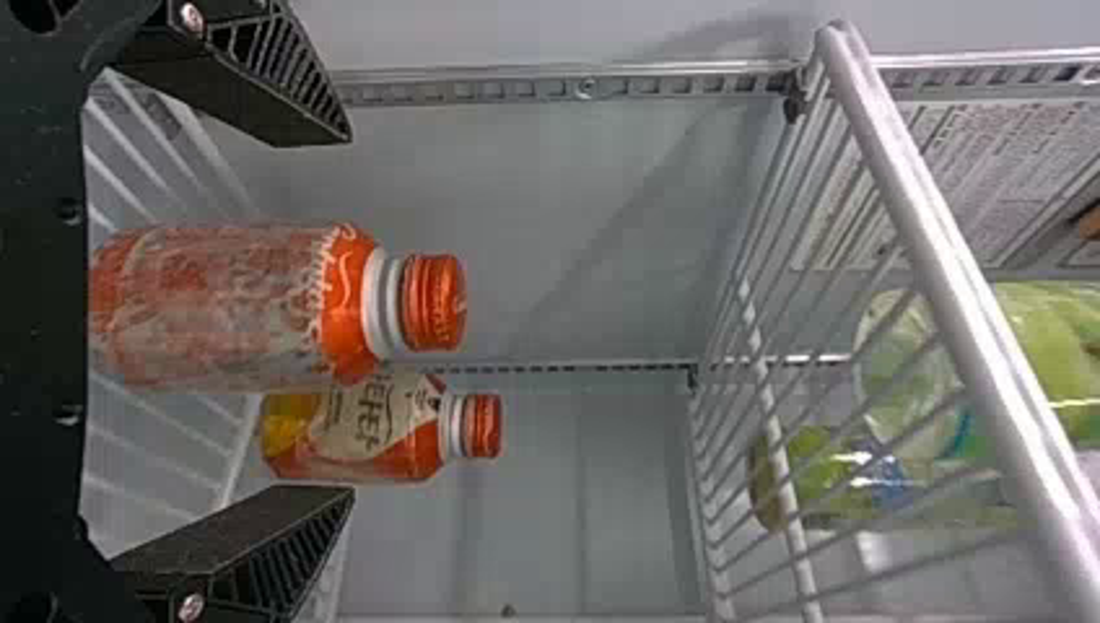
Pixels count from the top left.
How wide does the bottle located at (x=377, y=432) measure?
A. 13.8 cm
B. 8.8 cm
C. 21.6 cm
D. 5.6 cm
D.
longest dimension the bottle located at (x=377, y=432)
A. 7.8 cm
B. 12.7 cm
B.
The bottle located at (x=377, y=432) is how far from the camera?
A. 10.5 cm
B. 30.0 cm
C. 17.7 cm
B.
